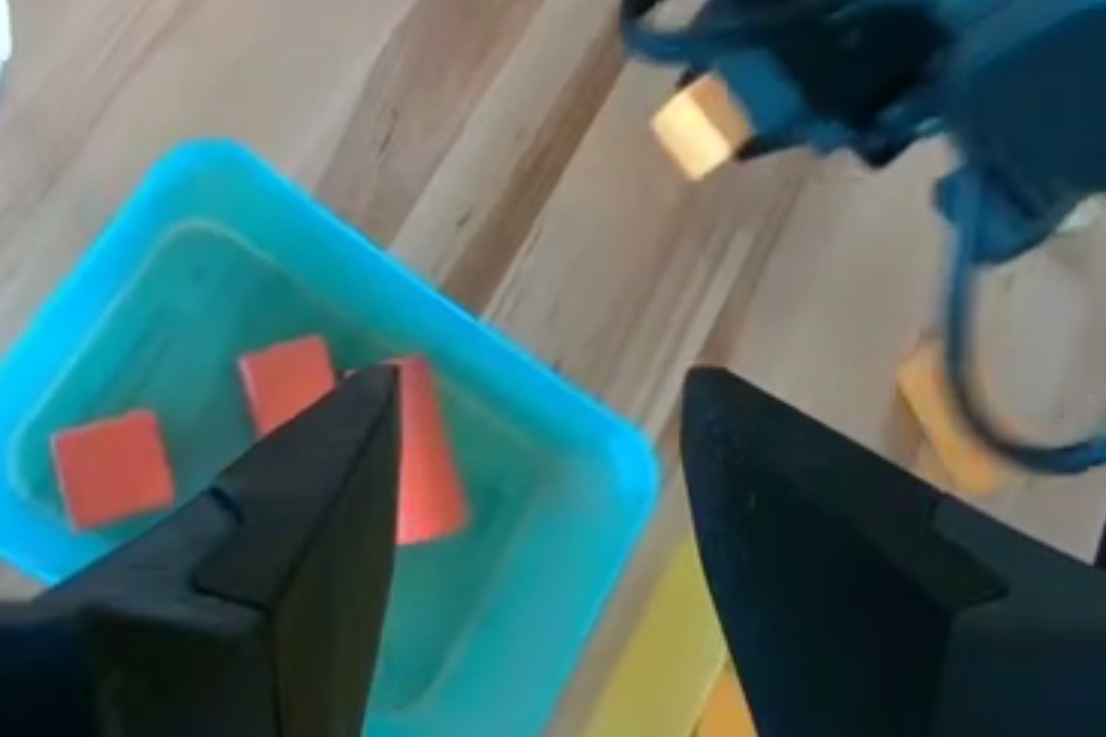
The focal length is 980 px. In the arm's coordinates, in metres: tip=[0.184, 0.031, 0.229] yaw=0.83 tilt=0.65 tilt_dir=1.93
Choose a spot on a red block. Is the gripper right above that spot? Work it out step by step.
Red block: at (434, 503)
Going straight down, the gripper lands at: (268, 446)
Gap right in the image ≈ 0.053 m
Gap up in the image ≈ -0.019 m
Image right, in the arm's axes = (cos(yaw), sin(yaw)) = (cos(0.83), sin(0.83)) = (0.675, 0.738)
Image up, in the arm's axes = (-sin(yaw), cos(yaw)) = (-0.738, 0.675)
Move = gap right × image right + gap up × image up = 0.053 × (0.675, 0.738) + (-0.019) × (-0.738, 0.675) = (0.050, 0.026) m
Target = tip + move = (0.184, 0.031) + (0.050, 0.026) = (0.234, 0.057) m
Length of the move = √(0.050² + 0.026²) = 0.056 m
Lined up (within 0.02 m)? 0.056 ≥ 0.02, so no
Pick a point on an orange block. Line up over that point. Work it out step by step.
Orange block: at (112, 461)
Going straight down, the gripper lands at: (268, 446)
Gap right in the image ≈ -0.051 m
Gap up in the image ≈ -0.006 m
Image right, in the arm's axes = (cos(yaw), sin(yaw)) = (cos(0.83), sin(0.83)) = (0.675, 0.738)
Image up, in the arm's axes = (-sin(yaw), cos(yaw)) = (-0.738, 0.675)
Move = gap right × image right + gap up × image up = -0.051 × (0.675, 0.738) + (-0.006) × (-0.738, 0.675) = (-0.030, -0.042) m
Target = tip + move = (0.184, 0.031) + (-0.030, -0.042) = (0.154, -0.011) m
Length of the move = √((-0.030)² + (-0.042)²) = 0.052 m
Lined up to begin with (within 0.02 m)? 0.052 ≥ 0.02, so no
